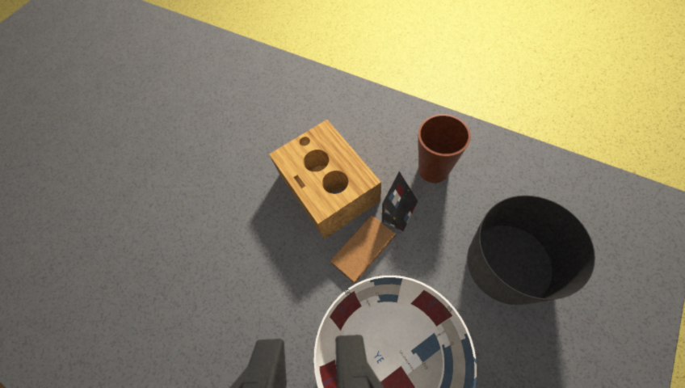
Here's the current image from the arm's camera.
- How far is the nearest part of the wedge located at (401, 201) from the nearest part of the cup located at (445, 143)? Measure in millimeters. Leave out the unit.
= 37
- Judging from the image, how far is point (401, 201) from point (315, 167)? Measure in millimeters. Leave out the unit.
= 156
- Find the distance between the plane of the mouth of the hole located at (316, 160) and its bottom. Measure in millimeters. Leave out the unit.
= 48
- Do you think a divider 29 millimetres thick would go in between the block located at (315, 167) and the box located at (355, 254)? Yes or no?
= No.
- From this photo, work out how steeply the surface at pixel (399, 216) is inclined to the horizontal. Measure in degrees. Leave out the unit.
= 62
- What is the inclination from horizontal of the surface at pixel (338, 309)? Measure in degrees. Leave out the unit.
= 83
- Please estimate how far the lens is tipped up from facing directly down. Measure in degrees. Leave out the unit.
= 27
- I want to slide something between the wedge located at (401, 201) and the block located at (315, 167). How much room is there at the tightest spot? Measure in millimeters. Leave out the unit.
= 16
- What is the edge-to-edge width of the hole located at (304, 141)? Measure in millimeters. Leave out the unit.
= 17
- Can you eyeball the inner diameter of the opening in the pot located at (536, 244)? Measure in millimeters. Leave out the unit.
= 125
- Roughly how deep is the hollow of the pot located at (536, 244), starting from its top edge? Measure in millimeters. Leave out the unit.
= 88
